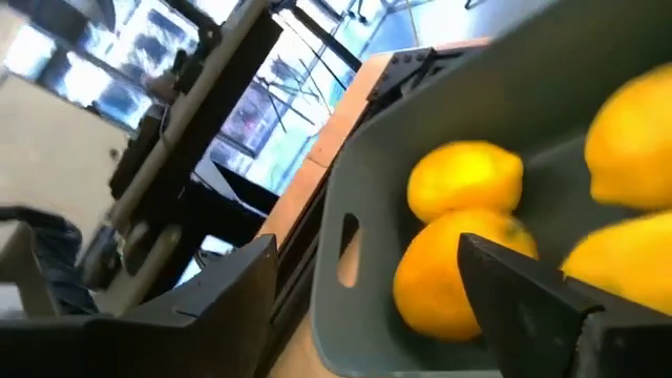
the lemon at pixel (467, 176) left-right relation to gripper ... right
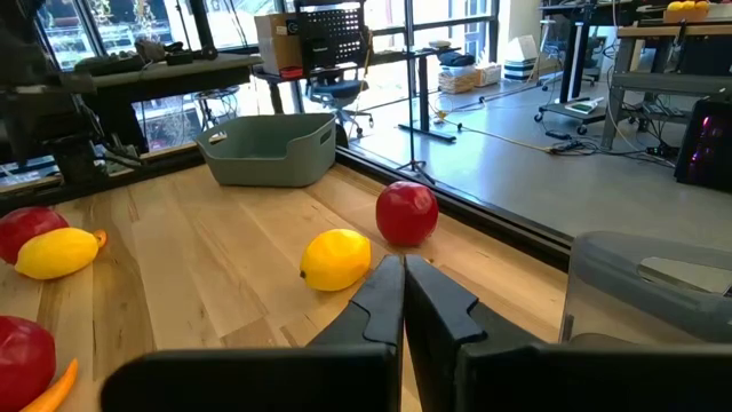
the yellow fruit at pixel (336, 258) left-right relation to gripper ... left
